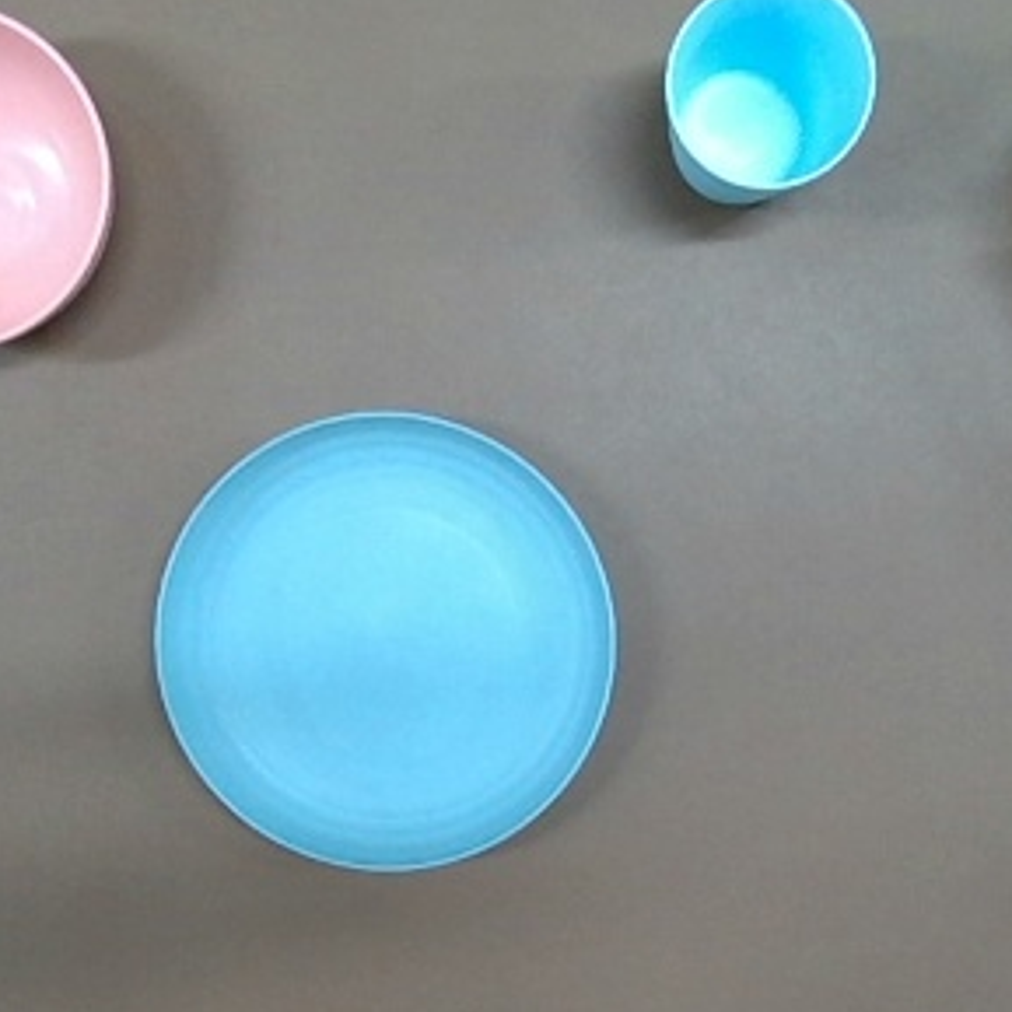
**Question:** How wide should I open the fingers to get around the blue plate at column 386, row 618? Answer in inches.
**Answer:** It measures about 7.9 in.

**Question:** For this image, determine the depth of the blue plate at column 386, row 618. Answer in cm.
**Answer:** Its depth is about 60.5 cm.

